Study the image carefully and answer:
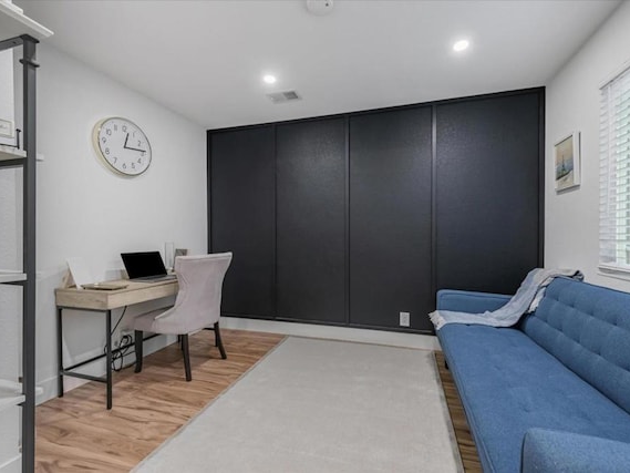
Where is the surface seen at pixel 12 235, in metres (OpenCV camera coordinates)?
(-1.39, 0.00, 1.48)

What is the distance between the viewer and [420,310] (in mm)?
3070

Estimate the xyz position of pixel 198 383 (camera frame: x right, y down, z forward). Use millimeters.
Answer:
(-879, 1118, 2392)

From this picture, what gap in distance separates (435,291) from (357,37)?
2281 millimetres

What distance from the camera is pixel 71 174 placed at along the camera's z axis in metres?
2.37

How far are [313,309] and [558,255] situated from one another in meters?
2.30

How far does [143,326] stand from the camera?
98.6 inches

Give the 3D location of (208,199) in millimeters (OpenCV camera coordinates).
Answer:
(-1307, -451, 3889)

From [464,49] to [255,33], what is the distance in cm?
143

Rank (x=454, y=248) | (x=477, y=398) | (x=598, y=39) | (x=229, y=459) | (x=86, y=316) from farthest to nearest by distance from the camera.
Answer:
(x=454, y=248)
(x=86, y=316)
(x=598, y=39)
(x=229, y=459)
(x=477, y=398)

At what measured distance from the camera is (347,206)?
3311 mm

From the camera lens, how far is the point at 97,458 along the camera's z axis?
1616mm

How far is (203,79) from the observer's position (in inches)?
104

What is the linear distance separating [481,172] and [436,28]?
4.70ft

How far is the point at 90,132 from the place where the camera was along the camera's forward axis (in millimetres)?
2512

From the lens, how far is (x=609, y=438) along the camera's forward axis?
41.2 inches

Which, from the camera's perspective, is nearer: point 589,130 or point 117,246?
point 589,130

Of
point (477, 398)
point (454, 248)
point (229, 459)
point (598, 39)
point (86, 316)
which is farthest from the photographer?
point (454, 248)

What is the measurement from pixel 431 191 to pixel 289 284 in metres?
1.81

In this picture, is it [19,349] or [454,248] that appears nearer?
[19,349]

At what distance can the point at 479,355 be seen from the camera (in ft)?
5.69

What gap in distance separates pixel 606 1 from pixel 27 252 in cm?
307
